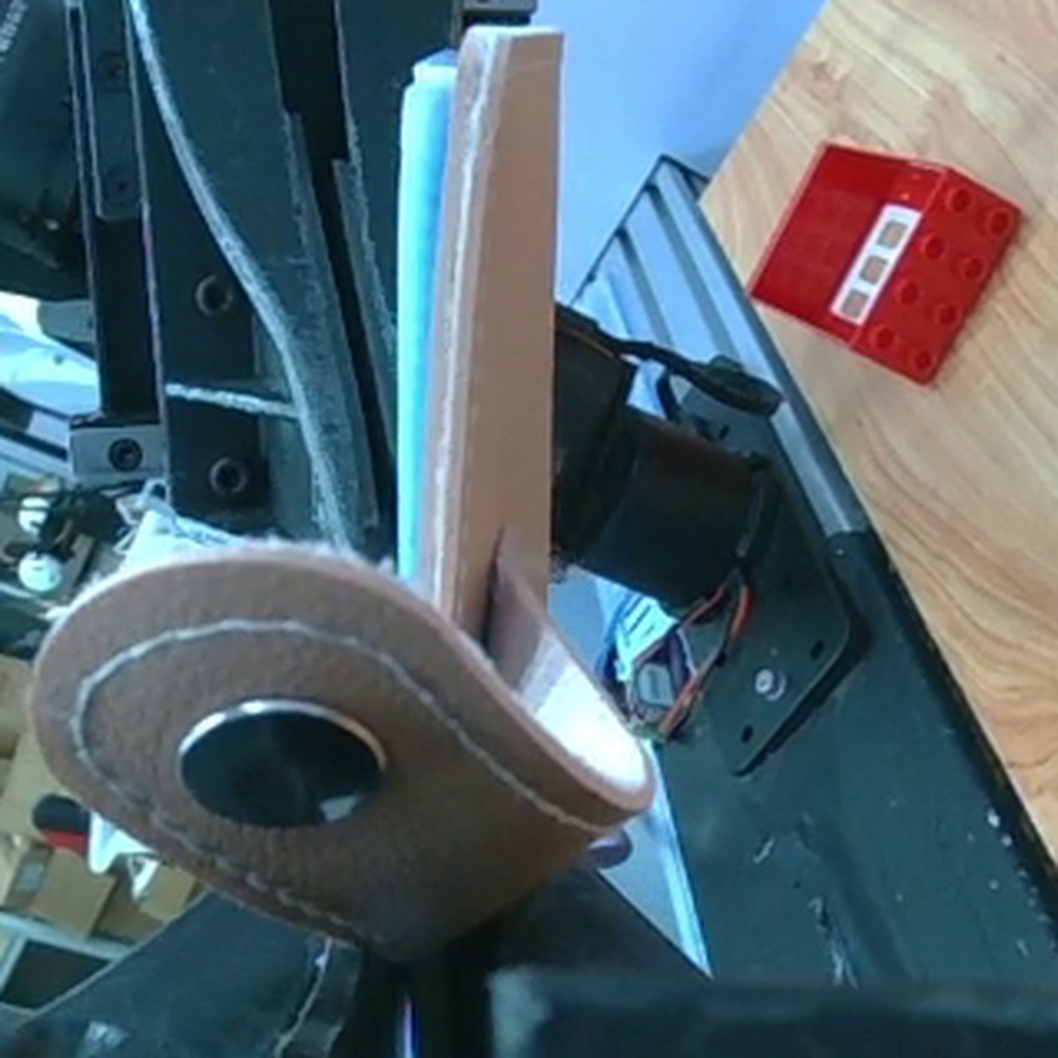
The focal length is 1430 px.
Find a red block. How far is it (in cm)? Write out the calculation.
Pixel: (897, 233)
Edges: (841, 339), (933, 163)
Size in the image = sqrt((933 - 841)^2 + (339 - 163)^2) = 199 px
Physical size ≈ 6.2 cm
Distance from the camera = focal length * physical size / size in the image = 1430 * 6.2 / 199 = 44.6 cm
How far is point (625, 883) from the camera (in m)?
0.53
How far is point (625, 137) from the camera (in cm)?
75.5
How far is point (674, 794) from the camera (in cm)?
51.8
